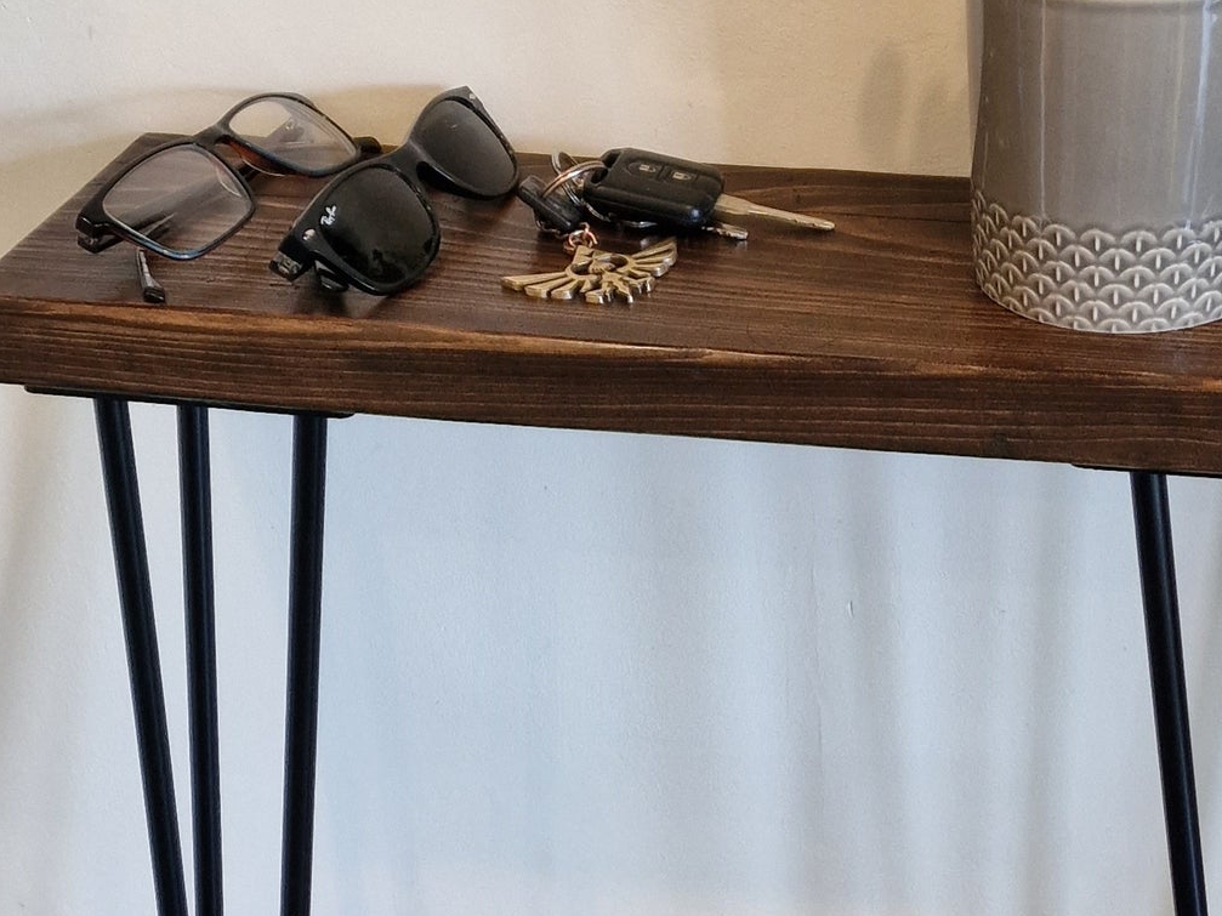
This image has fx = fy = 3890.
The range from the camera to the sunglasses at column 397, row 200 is 1.72 m.
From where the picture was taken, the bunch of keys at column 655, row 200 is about 1.75 m away.
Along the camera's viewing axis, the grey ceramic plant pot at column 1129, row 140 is 1.61 m out.
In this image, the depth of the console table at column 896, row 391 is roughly 1.65 m.
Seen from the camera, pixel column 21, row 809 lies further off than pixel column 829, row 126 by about 0.37 m.
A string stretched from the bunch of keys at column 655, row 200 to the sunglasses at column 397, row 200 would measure 0.12 m.
